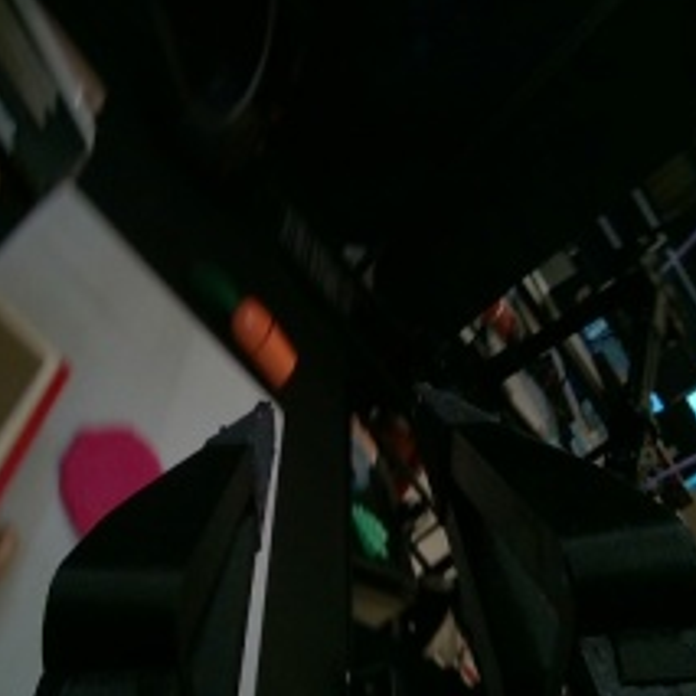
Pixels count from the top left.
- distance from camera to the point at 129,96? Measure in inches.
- It's 20.4 in away.
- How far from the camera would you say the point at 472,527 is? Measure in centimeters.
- It's roughly 11.9 cm from the lens.
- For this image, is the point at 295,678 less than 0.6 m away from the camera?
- Yes.
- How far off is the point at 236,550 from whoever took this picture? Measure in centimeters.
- The camera is 10.9 cm from the point at 236,550.
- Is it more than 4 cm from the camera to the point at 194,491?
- Yes.
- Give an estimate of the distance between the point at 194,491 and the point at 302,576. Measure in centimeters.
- It comes to 36.1 cm.
